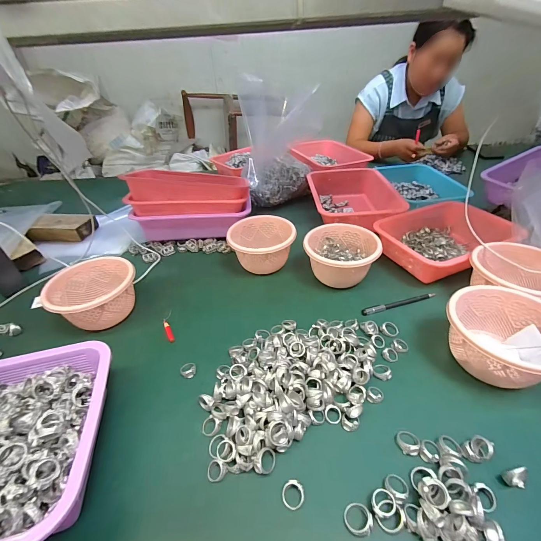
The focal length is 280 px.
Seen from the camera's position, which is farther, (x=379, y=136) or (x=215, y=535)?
(x=379, y=136)

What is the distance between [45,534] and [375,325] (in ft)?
1.53

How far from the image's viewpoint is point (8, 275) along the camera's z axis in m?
0.62

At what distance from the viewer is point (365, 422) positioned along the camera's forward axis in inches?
14.36

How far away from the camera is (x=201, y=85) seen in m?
1.94

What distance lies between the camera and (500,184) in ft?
2.39

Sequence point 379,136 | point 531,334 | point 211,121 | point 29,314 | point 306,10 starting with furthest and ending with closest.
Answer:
point 211,121 > point 379,136 > point 29,314 > point 531,334 > point 306,10

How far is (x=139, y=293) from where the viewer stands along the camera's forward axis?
604 millimetres

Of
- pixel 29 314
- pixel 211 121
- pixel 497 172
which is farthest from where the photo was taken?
pixel 211 121

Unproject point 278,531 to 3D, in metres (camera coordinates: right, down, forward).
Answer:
(0.009, 0.268, 0.286)

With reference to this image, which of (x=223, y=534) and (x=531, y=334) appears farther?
(x=531, y=334)

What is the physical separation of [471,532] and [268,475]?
202 mm

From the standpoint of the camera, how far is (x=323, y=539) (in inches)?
11.03

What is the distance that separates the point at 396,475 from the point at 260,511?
0.16 m

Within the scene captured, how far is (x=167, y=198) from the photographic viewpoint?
0.72 metres

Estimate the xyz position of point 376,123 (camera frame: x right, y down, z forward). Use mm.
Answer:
(469, -650, 1231)

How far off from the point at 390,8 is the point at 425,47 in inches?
34.89

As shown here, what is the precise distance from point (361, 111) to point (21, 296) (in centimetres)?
133.4

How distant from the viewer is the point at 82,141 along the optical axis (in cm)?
176.6

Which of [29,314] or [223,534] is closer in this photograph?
[223,534]

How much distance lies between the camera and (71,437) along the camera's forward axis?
0.994 ft

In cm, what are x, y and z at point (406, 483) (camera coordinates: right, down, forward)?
(15.1, 23.8, 31.0)

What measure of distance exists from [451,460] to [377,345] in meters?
0.17
